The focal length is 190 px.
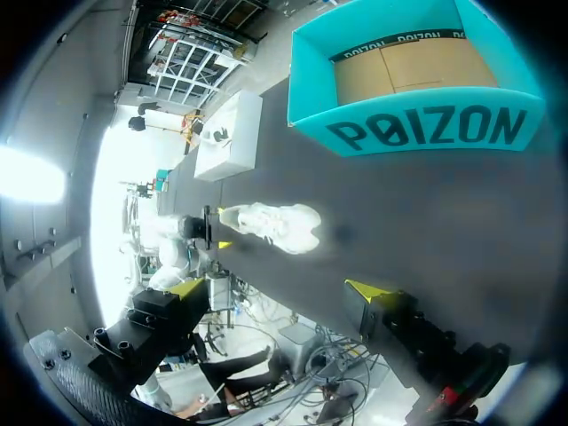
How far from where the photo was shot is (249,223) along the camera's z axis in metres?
0.425

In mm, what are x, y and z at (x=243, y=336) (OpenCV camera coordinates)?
(-440, 1558, 2014)

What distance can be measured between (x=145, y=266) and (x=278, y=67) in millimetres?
4055

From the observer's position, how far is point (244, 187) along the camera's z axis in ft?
2.110

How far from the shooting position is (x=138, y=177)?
11.726 feet

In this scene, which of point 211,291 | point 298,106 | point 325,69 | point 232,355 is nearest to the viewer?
point 298,106

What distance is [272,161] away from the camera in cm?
53.3

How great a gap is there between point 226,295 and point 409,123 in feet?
7.641

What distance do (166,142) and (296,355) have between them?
5.146 metres

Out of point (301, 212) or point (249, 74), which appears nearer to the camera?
point (301, 212)

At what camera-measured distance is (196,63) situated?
2993 millimetres

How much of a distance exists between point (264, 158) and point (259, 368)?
2.302 metres

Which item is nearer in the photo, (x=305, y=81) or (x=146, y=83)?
(x=305, y=81)

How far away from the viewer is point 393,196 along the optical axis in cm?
27.9

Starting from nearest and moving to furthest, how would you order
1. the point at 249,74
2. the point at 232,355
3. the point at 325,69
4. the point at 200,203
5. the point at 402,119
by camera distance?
1. the point at 402,119
2. the point at 325,69
3. the point at 200,203
4. the point at 232,355
5. the point at 249,74

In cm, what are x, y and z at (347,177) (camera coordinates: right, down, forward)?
(13.9, -7.7, 35.2)

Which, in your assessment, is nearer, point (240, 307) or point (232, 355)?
point (240, 307)

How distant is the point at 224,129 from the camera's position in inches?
26.84

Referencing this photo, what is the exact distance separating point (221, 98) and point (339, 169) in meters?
4.030

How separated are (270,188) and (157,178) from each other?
115.95 inches

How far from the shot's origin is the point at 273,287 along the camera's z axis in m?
0.500

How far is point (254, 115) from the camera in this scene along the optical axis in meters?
0.593

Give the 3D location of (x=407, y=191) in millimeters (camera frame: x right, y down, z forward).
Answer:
(218, -40, 259)
